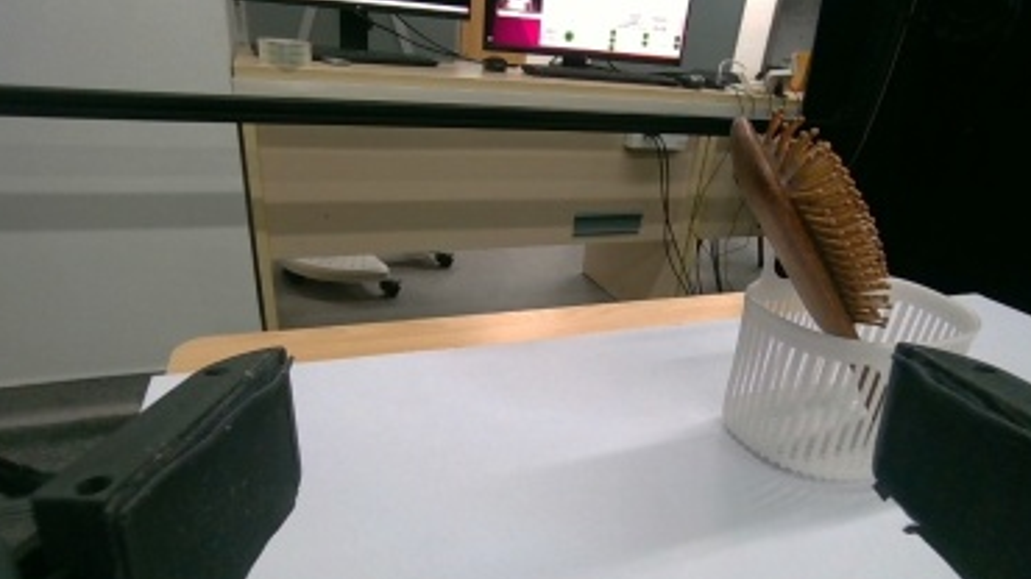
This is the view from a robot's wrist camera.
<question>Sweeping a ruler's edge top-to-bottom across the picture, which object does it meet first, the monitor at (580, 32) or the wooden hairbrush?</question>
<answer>the monitor</answer>
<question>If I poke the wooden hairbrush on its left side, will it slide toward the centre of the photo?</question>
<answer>no</answer>
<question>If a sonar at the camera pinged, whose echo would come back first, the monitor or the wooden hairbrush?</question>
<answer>the wooden hairbrush</answer>
